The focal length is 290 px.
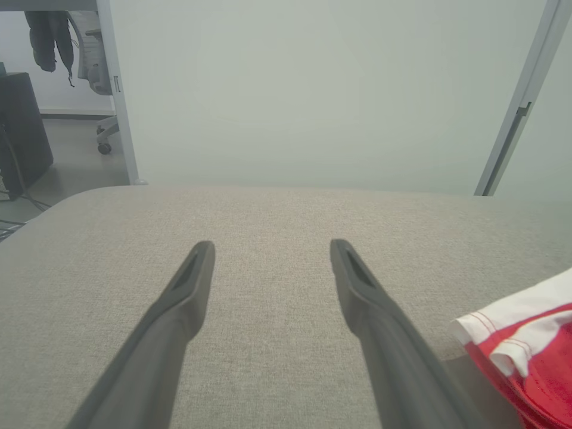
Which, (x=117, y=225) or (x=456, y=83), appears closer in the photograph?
(x=117, y=225)

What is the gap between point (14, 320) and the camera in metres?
0.228

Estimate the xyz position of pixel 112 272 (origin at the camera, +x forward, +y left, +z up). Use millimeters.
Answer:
(281, 171, -57)

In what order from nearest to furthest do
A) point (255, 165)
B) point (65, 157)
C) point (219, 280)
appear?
point (219, 280)
point (255, 165)
point (65, 157)

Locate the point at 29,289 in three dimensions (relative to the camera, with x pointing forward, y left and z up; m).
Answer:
(0.261, 0.243, -0.071)

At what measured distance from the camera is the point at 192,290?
0.249ft

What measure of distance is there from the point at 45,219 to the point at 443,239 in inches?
20.92

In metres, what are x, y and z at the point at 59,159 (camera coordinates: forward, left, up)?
(1.759, 1.400, 0.339)

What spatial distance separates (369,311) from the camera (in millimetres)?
75

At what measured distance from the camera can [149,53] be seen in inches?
26.93

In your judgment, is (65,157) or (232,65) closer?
(232,65)

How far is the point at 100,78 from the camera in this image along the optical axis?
1821 millimetres

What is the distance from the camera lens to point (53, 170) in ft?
5.327

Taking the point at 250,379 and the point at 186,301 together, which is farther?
the point at 250,379

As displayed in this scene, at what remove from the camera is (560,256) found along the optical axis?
1.132ft

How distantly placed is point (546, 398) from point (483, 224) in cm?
29.2

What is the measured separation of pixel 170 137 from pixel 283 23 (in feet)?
1.287

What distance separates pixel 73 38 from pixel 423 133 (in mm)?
2258

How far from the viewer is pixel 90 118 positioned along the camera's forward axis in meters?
2.623

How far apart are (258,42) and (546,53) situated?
693 mm

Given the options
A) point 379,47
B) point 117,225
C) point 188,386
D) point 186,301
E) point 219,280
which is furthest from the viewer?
point 379,47

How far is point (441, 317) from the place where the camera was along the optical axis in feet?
0.834

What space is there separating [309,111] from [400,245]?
1.691 feet
